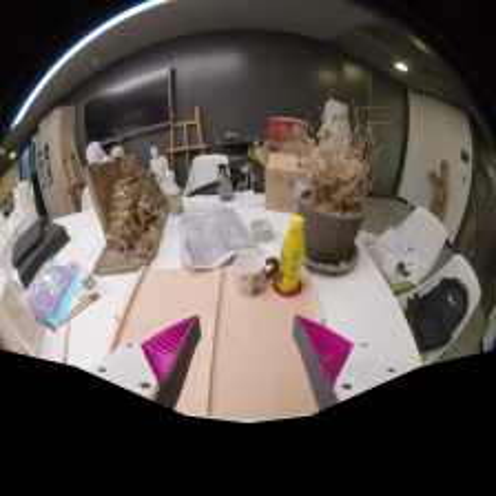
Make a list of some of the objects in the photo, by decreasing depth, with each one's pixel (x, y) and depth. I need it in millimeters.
1. white chair: [204, 167], 1754 mm
2. cardboard box: [282, 173], 809 mm
3. newspaper: [207, 240], 740 mm
4. brown relief sculpture: [131, 209], 673 mm
5. patterned ceramic mug: [253, 271], 576 mm
6. gray plant pot: [328, 238], 539 mm
7. yellow bottle: [293, 251], 452 mm
8. wooden board: [246, 364], 381 mm

